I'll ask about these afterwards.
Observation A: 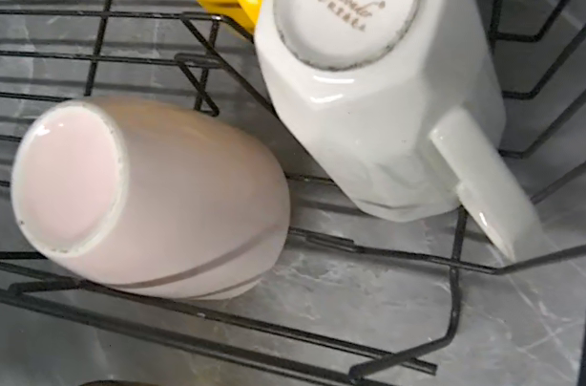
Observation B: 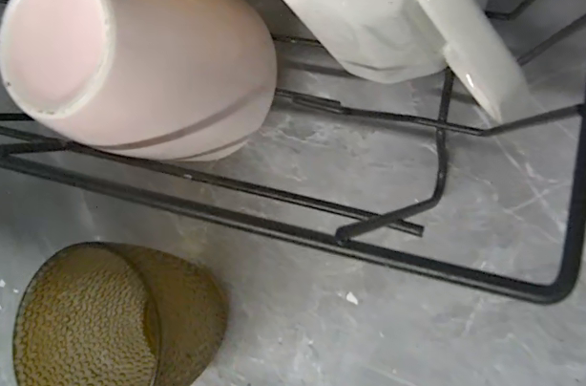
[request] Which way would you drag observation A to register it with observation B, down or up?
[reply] Up.
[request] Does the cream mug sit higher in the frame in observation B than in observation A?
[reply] Yes.
